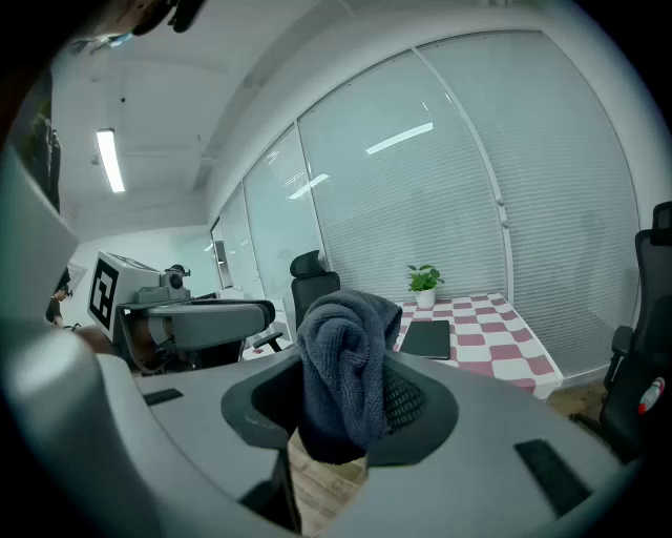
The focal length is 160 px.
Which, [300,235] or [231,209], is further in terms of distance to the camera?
[231,209]

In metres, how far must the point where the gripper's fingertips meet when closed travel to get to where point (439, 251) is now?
0.864

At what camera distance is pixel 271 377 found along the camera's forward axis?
6.5 centimetres

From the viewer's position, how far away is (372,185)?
899mm

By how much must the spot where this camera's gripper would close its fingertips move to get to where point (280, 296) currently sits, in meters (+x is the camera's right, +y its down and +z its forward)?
(-0.609, 0.256, 1.546)

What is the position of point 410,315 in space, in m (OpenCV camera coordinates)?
(0.335, 0.220, 0.683)

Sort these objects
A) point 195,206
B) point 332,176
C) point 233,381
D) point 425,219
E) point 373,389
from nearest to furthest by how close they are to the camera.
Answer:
point 233,381
point 373,389
point 425,219
point 332,176
point 195,206

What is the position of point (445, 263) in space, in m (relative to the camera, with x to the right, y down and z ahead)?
(0.573, -0.027, 0.747)

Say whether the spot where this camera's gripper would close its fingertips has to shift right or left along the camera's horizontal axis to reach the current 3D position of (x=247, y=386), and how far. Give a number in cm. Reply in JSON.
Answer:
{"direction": "left", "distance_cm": 3.2}

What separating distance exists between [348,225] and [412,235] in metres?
0.425

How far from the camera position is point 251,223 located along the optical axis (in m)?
1.780

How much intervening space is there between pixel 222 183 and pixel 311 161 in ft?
6.965

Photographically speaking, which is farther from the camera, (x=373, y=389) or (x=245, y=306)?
(x=245, y=306)

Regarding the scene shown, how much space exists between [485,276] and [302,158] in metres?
1.506

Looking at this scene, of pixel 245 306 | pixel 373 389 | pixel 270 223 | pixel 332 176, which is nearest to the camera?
pixel 373 389

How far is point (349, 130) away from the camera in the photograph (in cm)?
89.5

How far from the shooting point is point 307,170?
115.3 centimetres

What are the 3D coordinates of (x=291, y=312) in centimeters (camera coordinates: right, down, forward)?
(-43.6, 41.7, 143.5)

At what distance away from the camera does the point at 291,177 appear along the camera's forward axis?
4.147 feet

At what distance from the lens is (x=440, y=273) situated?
772mm

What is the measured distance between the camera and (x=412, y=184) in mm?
769

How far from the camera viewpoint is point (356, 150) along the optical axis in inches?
35.48

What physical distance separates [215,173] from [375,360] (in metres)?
3.776

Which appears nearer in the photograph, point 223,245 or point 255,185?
point 255,185

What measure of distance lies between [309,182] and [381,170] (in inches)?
23.31

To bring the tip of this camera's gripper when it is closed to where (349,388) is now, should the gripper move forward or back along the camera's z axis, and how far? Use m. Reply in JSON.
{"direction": "back", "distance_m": 0.028}

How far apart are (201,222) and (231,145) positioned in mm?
1867
